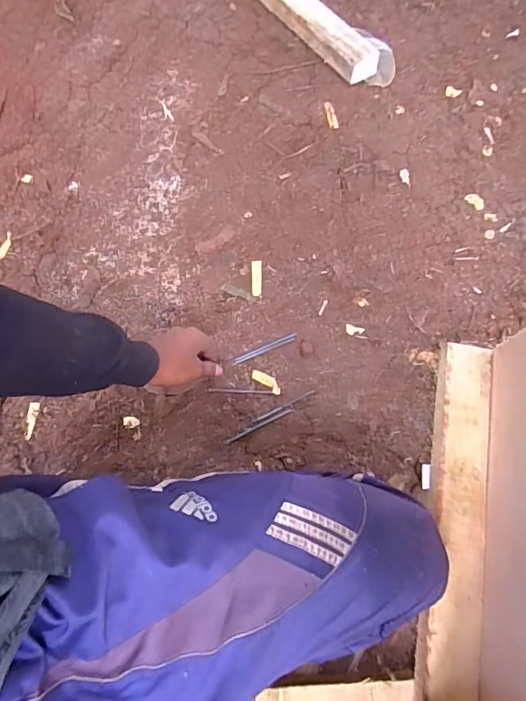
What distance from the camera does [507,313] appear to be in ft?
2.344

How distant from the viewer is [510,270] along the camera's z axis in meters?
0.736

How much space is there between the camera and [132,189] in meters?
0.825

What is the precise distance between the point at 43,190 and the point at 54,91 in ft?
0.744

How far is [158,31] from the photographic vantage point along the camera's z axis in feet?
3.067

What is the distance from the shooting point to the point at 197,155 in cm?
83.9

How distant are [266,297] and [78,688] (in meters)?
0.528

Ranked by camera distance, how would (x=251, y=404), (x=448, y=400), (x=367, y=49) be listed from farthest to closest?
(x=367, y=49), (x=251, y=404), (x=448, y=400)

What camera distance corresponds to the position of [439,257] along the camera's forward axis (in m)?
0.752

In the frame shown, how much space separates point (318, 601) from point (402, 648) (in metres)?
0.239

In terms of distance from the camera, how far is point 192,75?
89.3cm

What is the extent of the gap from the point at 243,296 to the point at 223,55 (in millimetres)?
492

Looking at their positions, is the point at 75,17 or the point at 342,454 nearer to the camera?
the point at 342,454

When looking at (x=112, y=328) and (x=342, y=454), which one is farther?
(x=342, y=454)

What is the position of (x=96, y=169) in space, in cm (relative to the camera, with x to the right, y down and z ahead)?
(-29.4, -32.0, 85.4)

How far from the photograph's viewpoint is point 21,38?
40.31 inches

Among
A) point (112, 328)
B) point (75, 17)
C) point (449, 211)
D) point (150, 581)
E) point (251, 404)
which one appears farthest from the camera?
point (75, 17)

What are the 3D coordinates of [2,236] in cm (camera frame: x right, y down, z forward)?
(-45.9, -20.1, 85.1)

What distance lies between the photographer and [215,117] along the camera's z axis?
33.70 inches

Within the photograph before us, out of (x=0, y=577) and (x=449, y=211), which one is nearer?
(x=0, y=577)

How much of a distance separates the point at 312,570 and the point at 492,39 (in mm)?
984

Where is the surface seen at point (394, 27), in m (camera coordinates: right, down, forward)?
(0.248, -0.611, 0.914)

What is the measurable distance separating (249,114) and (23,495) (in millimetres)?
731
